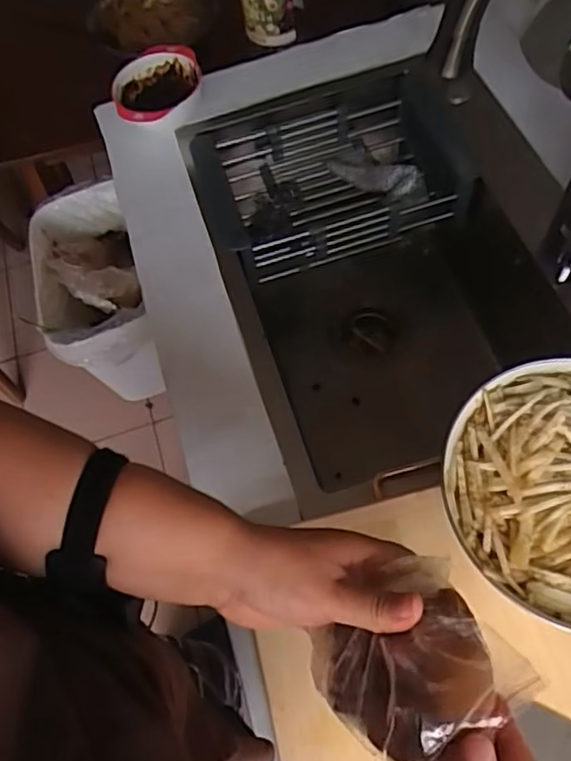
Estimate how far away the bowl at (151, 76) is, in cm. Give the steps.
Endpoints: (115, 111), (196, 57)
Physical span ≈ 12.5 cm
Span in pixels = √((196 - 115)² + (111 - 57)²) = 97 px
Focal length ≈ 630 px
Depth = focal length · physical span / span in pixels = 630 · 12.5 / 97 = 81.2 cm
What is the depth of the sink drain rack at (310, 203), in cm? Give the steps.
Endpoints: (205, 219), (461, 135)
Physical span ≈ 34.6 cm
Span in pixels = √((461 - 205)² + (219 - 135)²) = 269 px
Depth = focal length · physical span / span in pixels = 630 · 34.6 / 269 = 81.0 cm
